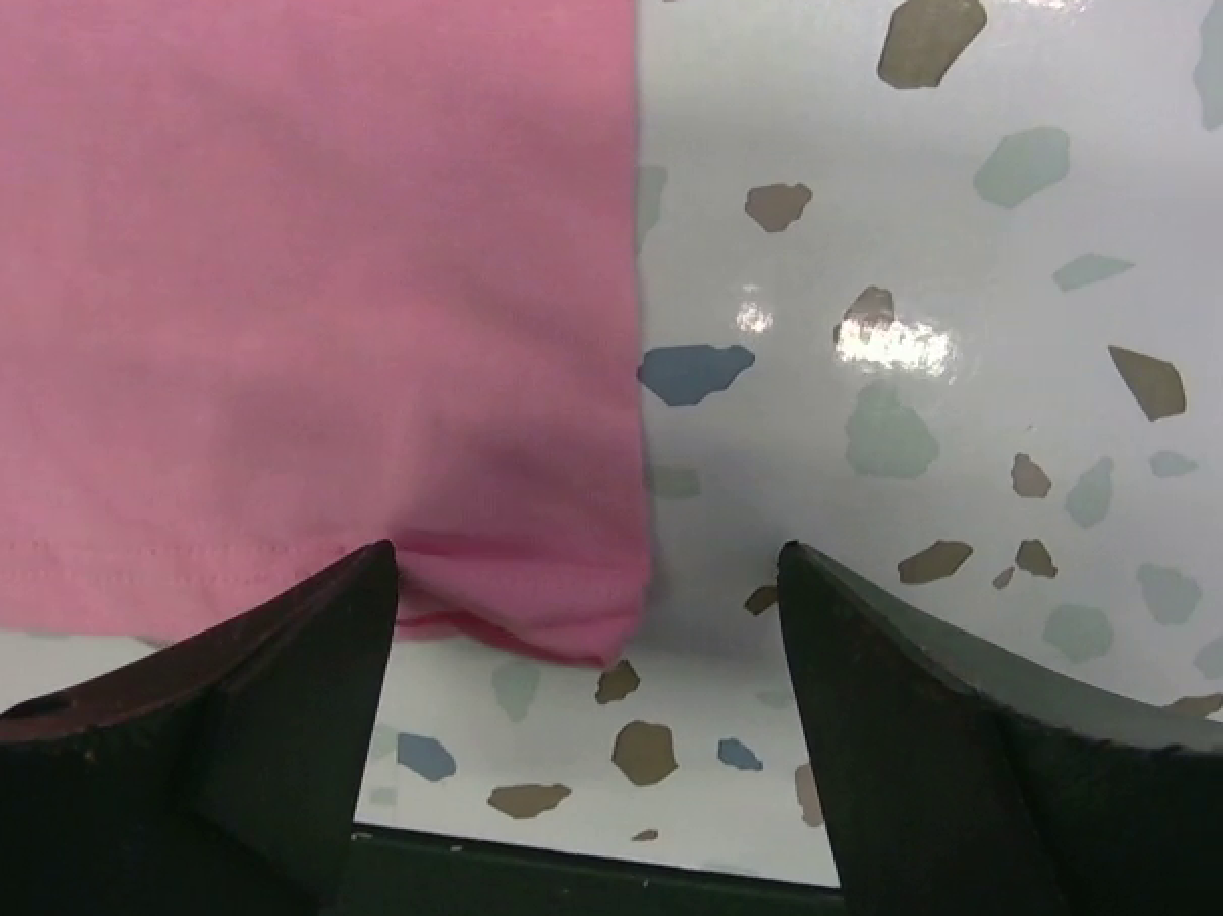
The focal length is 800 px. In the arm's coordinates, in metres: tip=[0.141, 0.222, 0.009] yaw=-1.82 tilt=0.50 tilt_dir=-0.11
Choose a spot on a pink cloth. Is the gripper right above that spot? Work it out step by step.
Pink cloth: pixel (283, 275)
Spot straight below the gripper: (587, 556)
Gap right in the picture ≈ -0.052 m
Gap up in the picture ≈ 0.053 m
Picture right, in the arm's axes = (cos(yaw), sin(yaw)) = (cos(-1.82), sin(-1.82)) = (-0.247, -0.969)
Picture up, in the arm's axes = (-sin(yaw), cos(yaw)) = (0.969, -0.247)
Move = gap right · picture right + gap up · picture up = -0.052 · (-0.247, -0.969) + 0.053 · (0.969, -0.247) = (0.064, 0.037) m
Target = tip + move = (0.141, 0.222) + (0.064, 0.037) = (0.205, 0.259) m
Distance to move = √(0.064² + 0.037²) = 0.074 m
Lined up (within 0.02 m)? 0.074 ≥ 0.02, so no
